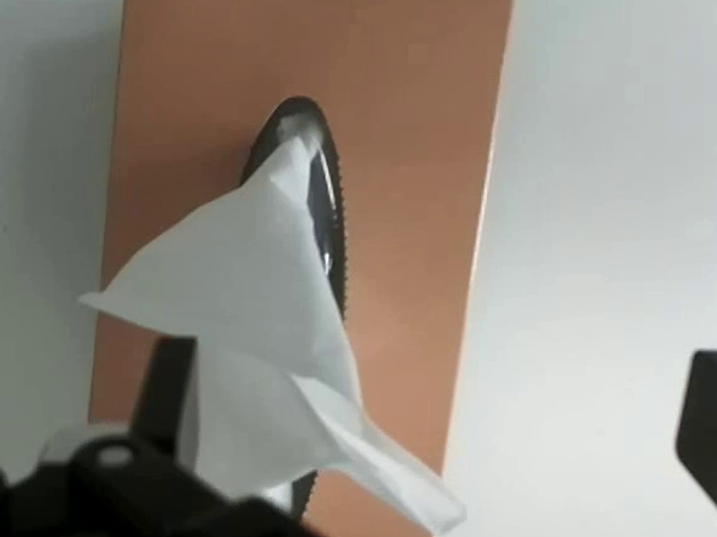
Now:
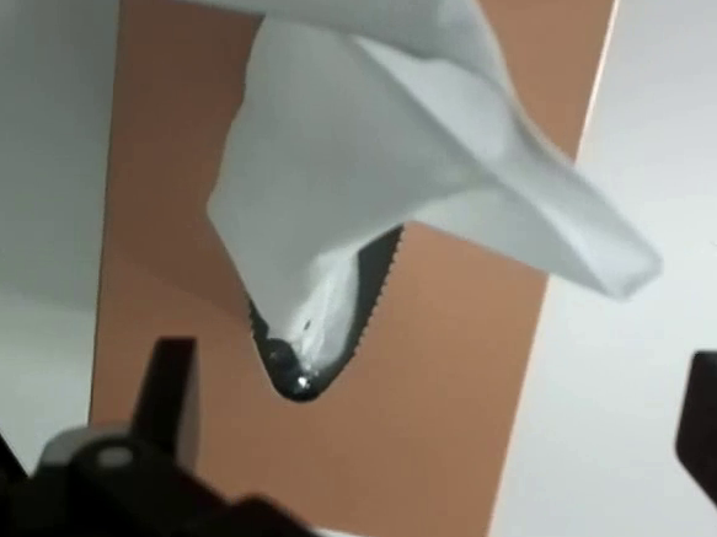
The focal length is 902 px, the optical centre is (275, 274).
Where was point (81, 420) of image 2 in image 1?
out of view
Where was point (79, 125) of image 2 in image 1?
[66, 344]
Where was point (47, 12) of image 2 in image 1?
[41, 253]
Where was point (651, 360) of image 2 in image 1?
[563, 536]
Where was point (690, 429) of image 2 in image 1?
on the gripper
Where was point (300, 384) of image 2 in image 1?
out of view
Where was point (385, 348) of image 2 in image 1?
out of view
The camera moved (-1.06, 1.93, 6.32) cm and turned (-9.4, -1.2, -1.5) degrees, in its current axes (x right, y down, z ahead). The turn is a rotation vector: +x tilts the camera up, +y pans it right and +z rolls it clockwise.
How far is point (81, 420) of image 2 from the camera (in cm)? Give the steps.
In image 1: out of view, so can't triangulate
Depth by eye ≈ 39.6 cm
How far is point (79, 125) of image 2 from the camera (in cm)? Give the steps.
In image 1: (66, 344)
Lens distortion: small
With the camera's turn undone = (66, 344) rotated by (9.4, 1.2, 1.5) degrees = (86, 190)
Shift in y = 190 - 125 = 65 px
Pixels from centre = 190 - 274 = -84 px
Depth = (focal length * move down - pixels from centre * move ahead) / shift = (902 * 1.93 - (-84) * 6.32) / 65 = (1740.86 - (-530.88)) / 65 = 2271.74 / 65 = 34.9 cm
